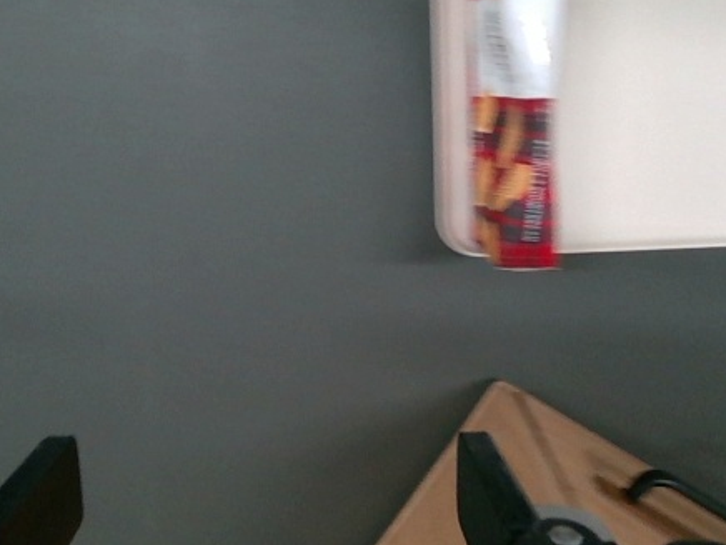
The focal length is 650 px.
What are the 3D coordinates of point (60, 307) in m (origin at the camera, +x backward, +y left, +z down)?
(-0.576, 0.278, 0.032)

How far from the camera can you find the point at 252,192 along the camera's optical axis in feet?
1.794

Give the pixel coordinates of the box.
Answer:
(517, 109)

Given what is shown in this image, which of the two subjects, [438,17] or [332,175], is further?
[332,175]

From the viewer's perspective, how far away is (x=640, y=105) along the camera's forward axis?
0.526m

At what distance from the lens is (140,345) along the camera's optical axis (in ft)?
1.924

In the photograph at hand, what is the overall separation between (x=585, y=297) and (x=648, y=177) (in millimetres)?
112

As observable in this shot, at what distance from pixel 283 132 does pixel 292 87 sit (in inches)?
1.48

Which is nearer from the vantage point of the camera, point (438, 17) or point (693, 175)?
point (438, 17)

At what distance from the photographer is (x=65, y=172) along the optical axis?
0.541 m

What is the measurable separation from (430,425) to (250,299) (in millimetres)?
202

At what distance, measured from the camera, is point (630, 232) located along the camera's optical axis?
55.6cm

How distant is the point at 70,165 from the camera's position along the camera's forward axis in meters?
0.539

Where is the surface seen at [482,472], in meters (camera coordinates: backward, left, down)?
(-0.130, -0.023, 0.039)

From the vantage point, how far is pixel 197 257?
563 millimetres

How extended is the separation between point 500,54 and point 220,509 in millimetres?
486

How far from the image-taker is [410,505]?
2.018 ft
